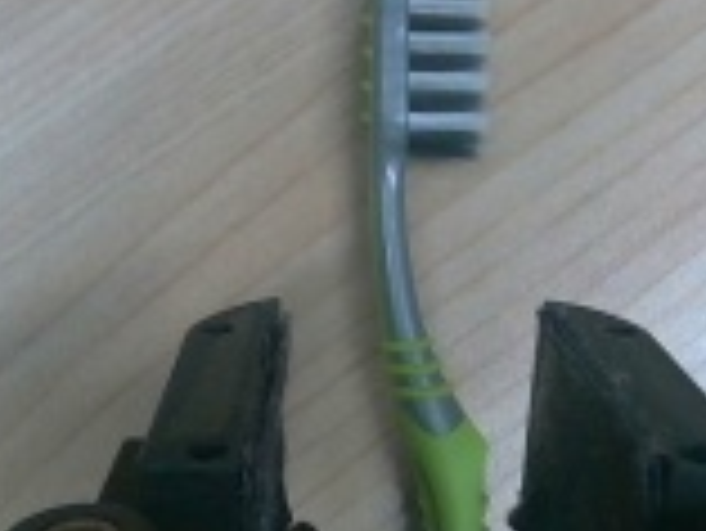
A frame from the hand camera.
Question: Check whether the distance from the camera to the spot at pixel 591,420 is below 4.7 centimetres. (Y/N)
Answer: N.

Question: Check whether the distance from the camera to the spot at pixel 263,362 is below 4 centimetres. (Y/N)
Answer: N.

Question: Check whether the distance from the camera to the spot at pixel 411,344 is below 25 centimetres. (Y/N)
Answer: Y.

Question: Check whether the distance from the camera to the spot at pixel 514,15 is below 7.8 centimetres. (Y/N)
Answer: N.

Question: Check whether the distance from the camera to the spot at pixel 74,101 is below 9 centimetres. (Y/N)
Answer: N.

